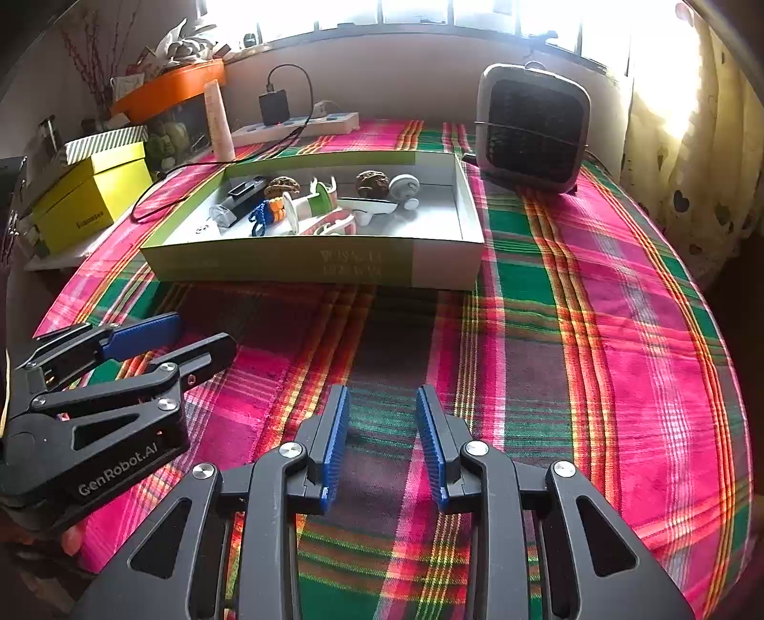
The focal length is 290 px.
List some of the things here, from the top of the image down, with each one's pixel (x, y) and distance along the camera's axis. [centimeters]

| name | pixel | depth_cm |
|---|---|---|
| black power adapter | [273, 105] | 39.5 |
| white power strip | [333, 123] | 39.0 |
| black portable heater | [532, 123] | 20.5 |
| pink cylinder | [221, 139] | 34.1 |
| white toy figure | [402, 189] | 22.1 |
| blue braided rope | [262, 215] | 20.7 |
| green cardboard box | [439, 244] | 14.3 |

